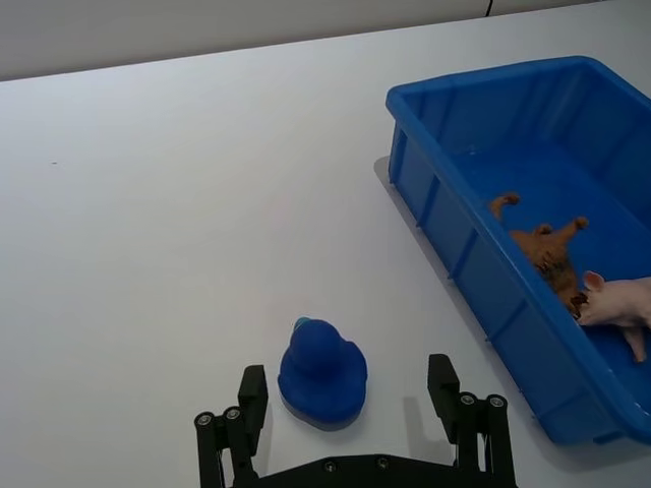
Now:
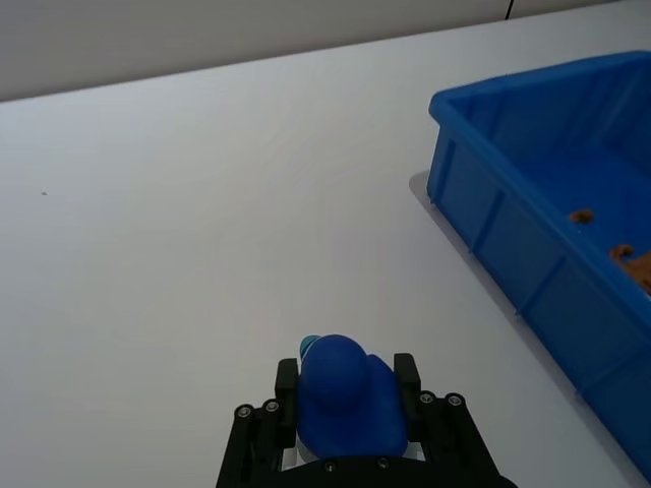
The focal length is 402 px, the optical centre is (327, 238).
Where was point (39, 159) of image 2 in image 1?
[46, 132]
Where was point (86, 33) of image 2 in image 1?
[89, 16]
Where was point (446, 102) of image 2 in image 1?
[399, 96]
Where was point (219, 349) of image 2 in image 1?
[199, 297]
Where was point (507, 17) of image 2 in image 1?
[487, 15]
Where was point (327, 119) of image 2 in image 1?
[306, 105]
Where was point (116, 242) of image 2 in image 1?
[114, 207]
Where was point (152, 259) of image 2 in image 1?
[145, 222]
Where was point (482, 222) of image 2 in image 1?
[426, 201]
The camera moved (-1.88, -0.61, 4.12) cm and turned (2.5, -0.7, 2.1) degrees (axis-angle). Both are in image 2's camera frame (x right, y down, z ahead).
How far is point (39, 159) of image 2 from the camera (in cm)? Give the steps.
In image 1: (46, 132)
Lens distortion: small
With the camera's turn undone = (46, 132) rotated by (-2.5, 0.7, -2.1) degrees = (53, 161)
Disparity in x = 53 - 39 = 14 px
Pixels from centre = 53 - 327 = -274 px
Depth = (focal length * move right - pixels from centre * move ahead) / disparity = (402 * (-1.88) - (-274) * 4.12) / 14 = (-755.76 - (-1128.88)) / 14 = 373.12 / 14 = 26.7 cm
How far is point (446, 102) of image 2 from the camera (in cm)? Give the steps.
In image 1: (399, 96)
Lens distortion: small
With the camera's turn undone = (399, 96) rotated by (-2.5, 0.7, -2.1) degrees = (398, 113)
Disparity in x = 398 - 446 = -48 px
Pixels from centre = 398 - 327 = 71 px
Depth = (focal length * move right - pixels from centre * move ahead) / disparity = (402 * (-1.88) - 71 * 4.12) / (-48) = (-755.76 - 292.52) / (-48) = -1048.28 / (-48) = 21.8 cm
